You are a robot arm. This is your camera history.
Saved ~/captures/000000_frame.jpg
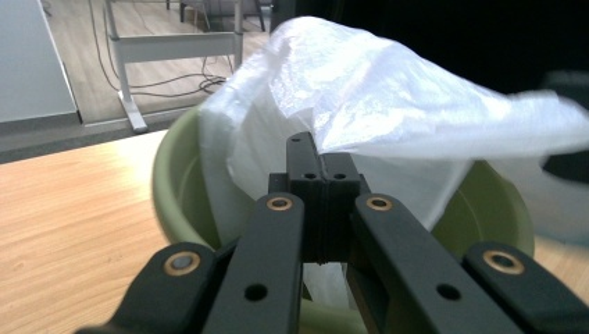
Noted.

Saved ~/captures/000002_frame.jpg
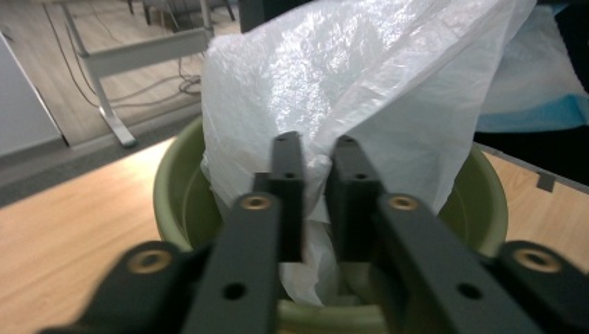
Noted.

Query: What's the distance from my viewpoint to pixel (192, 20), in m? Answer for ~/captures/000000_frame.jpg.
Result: 3.553
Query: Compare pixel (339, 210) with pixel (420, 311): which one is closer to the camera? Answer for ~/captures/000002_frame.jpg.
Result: pixel (420, 311)
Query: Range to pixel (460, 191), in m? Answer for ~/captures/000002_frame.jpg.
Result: 0.211
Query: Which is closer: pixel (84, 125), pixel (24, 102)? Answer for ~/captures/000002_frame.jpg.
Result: pixel (24, 102)
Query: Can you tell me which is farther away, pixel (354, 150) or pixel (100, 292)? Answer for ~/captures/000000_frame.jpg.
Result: pixel (100, 292)
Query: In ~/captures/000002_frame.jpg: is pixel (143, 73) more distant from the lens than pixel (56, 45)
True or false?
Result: false
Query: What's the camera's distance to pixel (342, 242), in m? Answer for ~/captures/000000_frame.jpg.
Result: 0.094
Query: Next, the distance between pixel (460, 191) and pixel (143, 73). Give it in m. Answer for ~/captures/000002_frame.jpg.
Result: 2.590
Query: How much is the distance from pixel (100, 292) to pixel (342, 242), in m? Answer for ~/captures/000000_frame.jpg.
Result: 0.304
